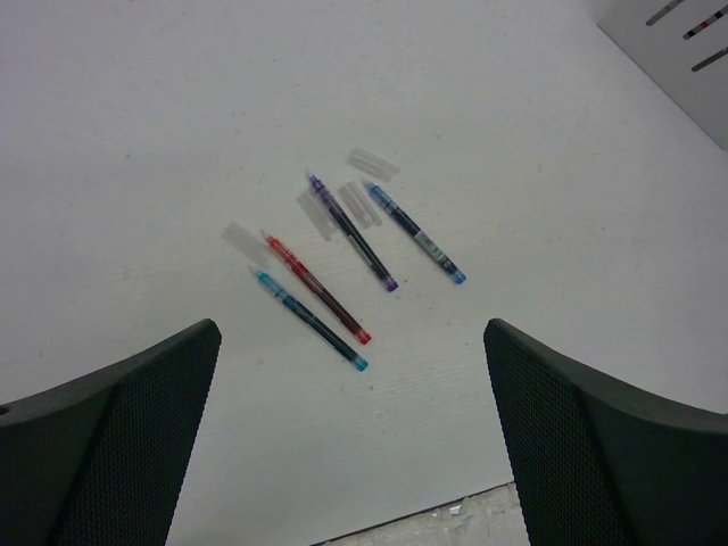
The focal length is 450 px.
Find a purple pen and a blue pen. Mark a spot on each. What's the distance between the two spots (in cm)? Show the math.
Purple pen: pixel (322, 192), depth ≈ 36.5 cm
Blue pen: pixel (299, 309), depth ≈ 35.0 cm
Gap across the image ≈ 9.7 cm
Depth gap = 36.5 - 35.0 = 1.5 cm
Distance = √(gap across the image² + depth gap²) = √(9.7² + 1.5²) = 9.8 cm
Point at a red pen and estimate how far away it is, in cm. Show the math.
Location: (289, 258)
Opposite edges: (264, 232), (367, 341)
Span in pixels = √((367 - 264)² + (341 - 232)²) = 150 px
Physical span ≈ 12.0 cm
Distance from the camera = focal length · physical span / span in pixels = 450 · 12.0 / 150 = 36.0 cm
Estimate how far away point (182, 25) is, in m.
0.36
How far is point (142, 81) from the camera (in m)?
0.35
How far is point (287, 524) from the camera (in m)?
0.34
